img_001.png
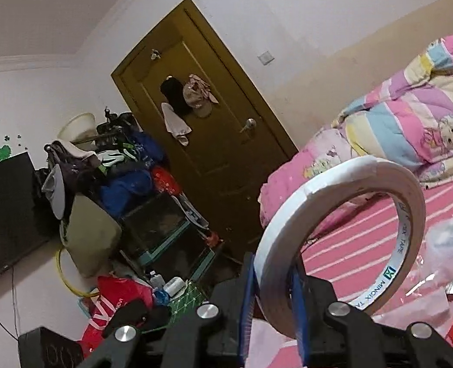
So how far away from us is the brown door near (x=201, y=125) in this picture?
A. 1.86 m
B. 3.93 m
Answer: A.
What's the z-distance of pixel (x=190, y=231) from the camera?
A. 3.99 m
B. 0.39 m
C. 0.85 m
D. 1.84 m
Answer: D.
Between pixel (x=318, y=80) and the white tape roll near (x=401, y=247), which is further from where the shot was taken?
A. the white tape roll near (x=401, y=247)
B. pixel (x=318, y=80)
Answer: B.
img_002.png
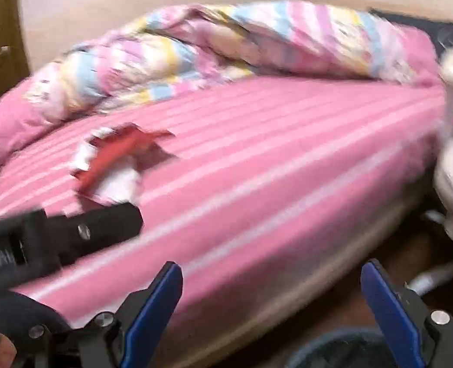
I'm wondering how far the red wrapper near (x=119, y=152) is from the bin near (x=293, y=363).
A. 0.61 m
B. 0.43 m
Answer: B.
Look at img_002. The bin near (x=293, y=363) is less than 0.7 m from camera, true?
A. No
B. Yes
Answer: B.
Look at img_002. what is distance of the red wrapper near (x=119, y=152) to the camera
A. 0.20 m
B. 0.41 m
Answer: B.
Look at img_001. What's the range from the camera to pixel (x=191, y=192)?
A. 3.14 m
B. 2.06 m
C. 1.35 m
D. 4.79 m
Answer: B.
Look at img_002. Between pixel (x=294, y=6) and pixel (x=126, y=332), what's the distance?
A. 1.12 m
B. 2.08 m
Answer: A.
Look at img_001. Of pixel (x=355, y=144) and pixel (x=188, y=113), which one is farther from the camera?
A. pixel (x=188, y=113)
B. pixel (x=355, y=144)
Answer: A.
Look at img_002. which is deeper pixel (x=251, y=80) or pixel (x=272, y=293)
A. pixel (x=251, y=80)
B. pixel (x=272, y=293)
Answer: A.
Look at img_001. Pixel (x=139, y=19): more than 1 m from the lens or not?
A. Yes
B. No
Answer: A.
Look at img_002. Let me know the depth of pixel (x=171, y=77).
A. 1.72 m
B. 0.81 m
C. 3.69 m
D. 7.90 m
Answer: B.
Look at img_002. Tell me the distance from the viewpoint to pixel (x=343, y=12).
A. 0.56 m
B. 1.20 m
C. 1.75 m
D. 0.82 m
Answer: D.
